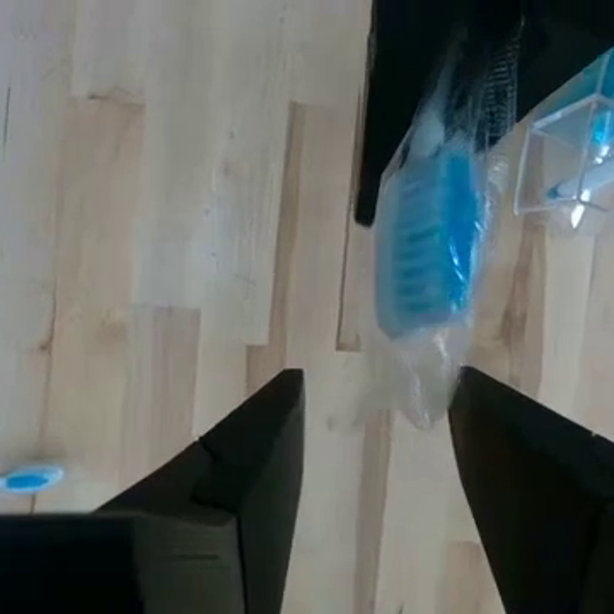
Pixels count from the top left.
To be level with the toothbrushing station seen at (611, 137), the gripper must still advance 10 inches.
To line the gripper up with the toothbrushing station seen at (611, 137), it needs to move 6 inches right.
